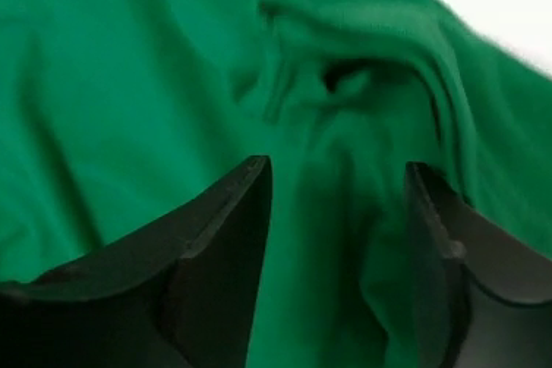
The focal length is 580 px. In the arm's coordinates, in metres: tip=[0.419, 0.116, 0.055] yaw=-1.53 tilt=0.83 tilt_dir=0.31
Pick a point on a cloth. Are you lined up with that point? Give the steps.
Cloth: at (119, 24)
Where the gripper would land, going straight down: (351, 167)
Gap right in the picture ≈ -0.087 m
Gap up in the picture ≈ 0.043 m
Picture right, in the arm's axes = (cos(yaw), sin(yaw)) = (cos(-1.53), sin(-1.53)) = (0.041, -0.999)
Picture up, in the arm's axes = (-sin(yaw), cos(yaw)) = (0.999, 0.041)
Move = gap right × picture right + gap up × picture up = -0.087 × (0.041, -0.999) + 0.043 × (0.999, 0.041) = (0.039, 0.089) m
Goal = tip + move = (0.419, 0.116) + (0.039, 0.089) = (0.458, 0.205) m
Length of the move = √(0.039² + 0.089²) = 0.097 m
Lined up (within 0.02 m)? 0.097 ≥ 0.02, so no
